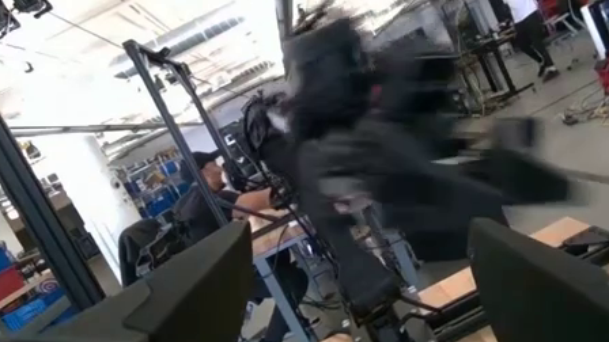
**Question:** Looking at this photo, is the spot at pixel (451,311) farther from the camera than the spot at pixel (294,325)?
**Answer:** no

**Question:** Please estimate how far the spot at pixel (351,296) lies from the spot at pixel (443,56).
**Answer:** approximately 42.6 centimetres

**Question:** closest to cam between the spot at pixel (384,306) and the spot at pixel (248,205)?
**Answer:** the spot at pixel (384,306)

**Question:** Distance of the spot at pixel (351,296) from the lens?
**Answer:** approximately 63.2 centimetres

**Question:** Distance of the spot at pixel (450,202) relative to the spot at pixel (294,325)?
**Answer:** approximately 186.3 centimetres

